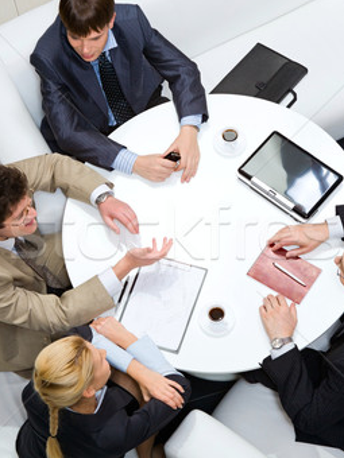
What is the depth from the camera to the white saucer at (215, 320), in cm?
214.1
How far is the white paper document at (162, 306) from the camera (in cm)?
220.1
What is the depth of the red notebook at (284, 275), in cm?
220.7
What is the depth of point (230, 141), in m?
2.422
